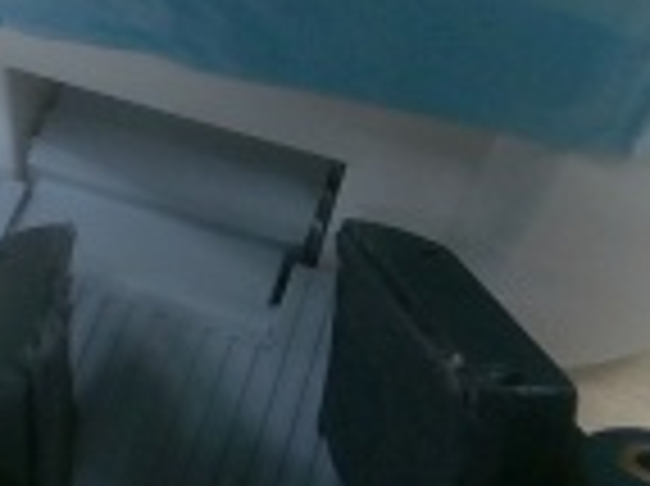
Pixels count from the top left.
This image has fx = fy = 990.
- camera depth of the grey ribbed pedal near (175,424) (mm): 95
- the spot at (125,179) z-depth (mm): 106
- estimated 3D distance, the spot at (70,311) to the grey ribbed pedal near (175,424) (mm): 16
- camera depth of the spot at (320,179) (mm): 107
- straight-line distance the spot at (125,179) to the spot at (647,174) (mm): 51
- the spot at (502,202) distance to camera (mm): 94
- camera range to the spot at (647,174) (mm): 98
